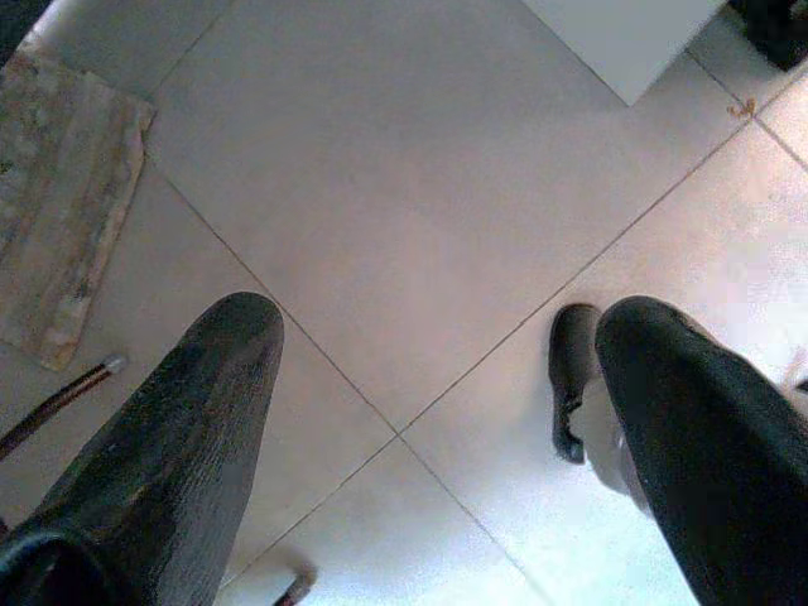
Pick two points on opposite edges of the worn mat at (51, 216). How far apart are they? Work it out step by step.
Real size ≈ 39.3 cm
Opposite edges: (24, 351), (81, 71)
Size in pixels = √((81 - 24)² + (351 - 71)²) = 286 px
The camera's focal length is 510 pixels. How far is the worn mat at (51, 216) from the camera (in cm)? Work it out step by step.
Distance from the camera = focal length × real size / size in pixels = 510 × 39.3 / 286 = 70.1 cm
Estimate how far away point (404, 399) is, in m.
0.636
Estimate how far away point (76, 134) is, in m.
0.690
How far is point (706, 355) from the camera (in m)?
0.076
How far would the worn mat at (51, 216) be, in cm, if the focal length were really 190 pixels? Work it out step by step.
Distance from the camera = focal length × real size / size in pixels = 190 × 39.3 / 286 = 26.1 cm
